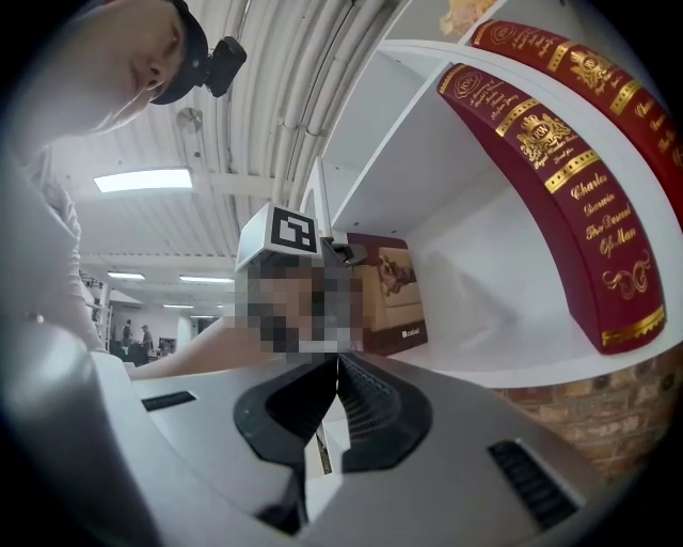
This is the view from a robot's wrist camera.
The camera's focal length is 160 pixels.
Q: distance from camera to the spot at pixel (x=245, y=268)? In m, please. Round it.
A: Depth: 0.16m.
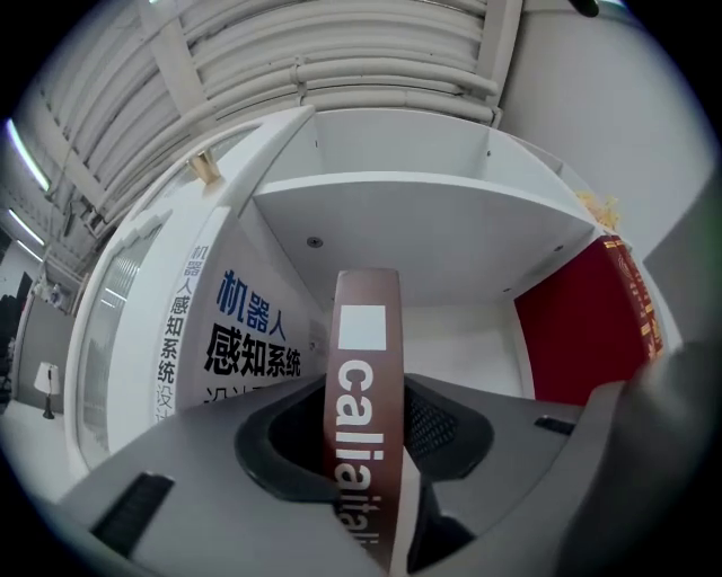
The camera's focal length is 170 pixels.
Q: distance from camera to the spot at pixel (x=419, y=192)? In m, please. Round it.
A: Depth: 0.11m.
